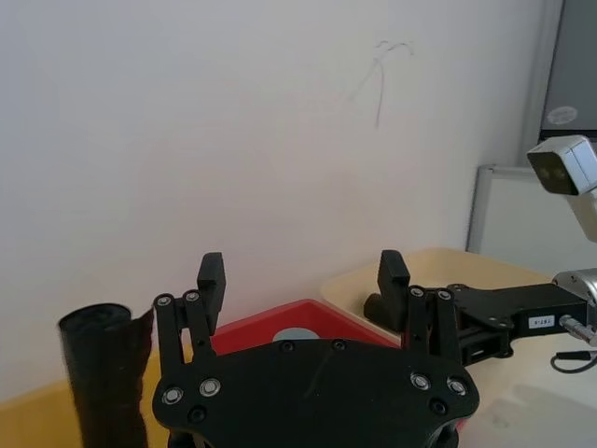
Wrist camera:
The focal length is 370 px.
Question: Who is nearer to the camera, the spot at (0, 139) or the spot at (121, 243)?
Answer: The spot at (0, 139)

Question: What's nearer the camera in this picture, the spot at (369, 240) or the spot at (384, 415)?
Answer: The spot at (384, 415)

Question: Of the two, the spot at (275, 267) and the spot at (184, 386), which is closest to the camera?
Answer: The spot at (184, 386)

